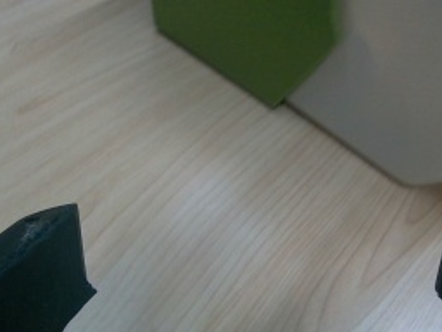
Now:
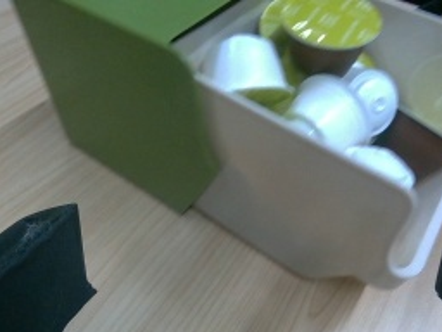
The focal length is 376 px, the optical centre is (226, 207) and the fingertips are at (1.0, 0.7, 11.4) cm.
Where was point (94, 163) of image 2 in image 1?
[180, 52]
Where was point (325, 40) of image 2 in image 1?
out of view
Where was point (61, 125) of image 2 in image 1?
[150, 10]
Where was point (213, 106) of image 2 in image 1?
out of view
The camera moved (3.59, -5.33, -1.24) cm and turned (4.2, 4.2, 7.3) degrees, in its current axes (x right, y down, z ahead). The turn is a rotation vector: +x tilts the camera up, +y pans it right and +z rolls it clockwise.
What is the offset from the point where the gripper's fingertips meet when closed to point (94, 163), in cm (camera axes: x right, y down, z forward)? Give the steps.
Match in image 1: (180, 52)
Lens distortion: small
Without the rotation = (180, 52) rotated by (-4.2, -4.2, -7.3) degrees = (136, 90)
Parallax in y = 90 - 163 = -73 px
Pixels from centre = 90 - 207 = -117 px
Depth = (focal length * move down - pixels from centre * move ahead) / parallax = (376 * (-5.33) - (-117) * (-1.24)) / (-73) = (-2004.08 - 145.08) / (-73) = -2149.16 / (-73) = 29.4 cm
Right of the camera = (x - centre x) * depth / focal length = (94 - 226) * 29.4 / 376 = -10.3 cm
Down from the camera = (y - centre y) * depth / focal length = (163 - 207) * 29.4 / 376 = -3.4 cm
Offset = (right, down, depth) - fingertips = (-10.3, -3.4, 29.4) - (1.0, 0.7, 11.4) = (-11.3, -4.1, 18.0) cm
Between the fingers? no
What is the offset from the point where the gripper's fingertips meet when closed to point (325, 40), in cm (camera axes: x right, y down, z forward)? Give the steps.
Match in image 1: out of view, so can't triangulate
Estimated depth: about 19.1 cm
Right of the camera = (x - centre x) * depth / focal length = (325 - 226) * 19.1 / 376 = 5.0 cm
Down from the camera = (y - centre y) * depth / focal length = (40 - 207) * 19.1 / 376 = -8.5 cm
Offset = (right, down, depth) - fingertips = (5.0, -8.5, 19.1) - (1.0, 0.7, 11.4) = (4.0, -9.2, 7.7) cm
Between the fingers? no
